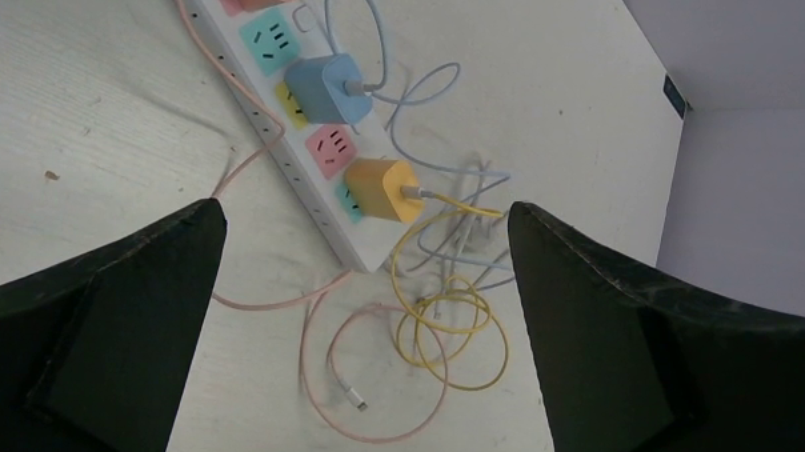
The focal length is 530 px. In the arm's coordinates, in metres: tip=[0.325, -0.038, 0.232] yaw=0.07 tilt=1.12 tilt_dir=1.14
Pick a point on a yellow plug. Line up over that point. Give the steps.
Yellow plug: at (376, 182)
Spot straight below the gripper: (119, 188)
Gap right in the picture ~ 0.142 m
Gap up in the picture ~ 0.002 m
Picture right, in the arm's axes = (cos(yaw), sin(yaw)) = (cos(0.07), sin(0.07)) = (0.998, 0.070)
Picture up, in the arm's axes = (-sin(yaw), cos(yaw)) = (-0.070, 0.998)
Move = gap right * picture right + gap up * picture up = 0.142 * (0.998, 0.070) + 0.002 * (-0.070, 0.998) = (0.142, 0.012) m
New position = tip + move = (0.325, -0.038) + (0.142, 0.012) = (0.467, -0.026) m
Length of the move = sqrt(0.142**2 + 0.012**2) = 0.143 m
Lined up before the move (within 0.02 m)? 0.143 >= 0.02, so no
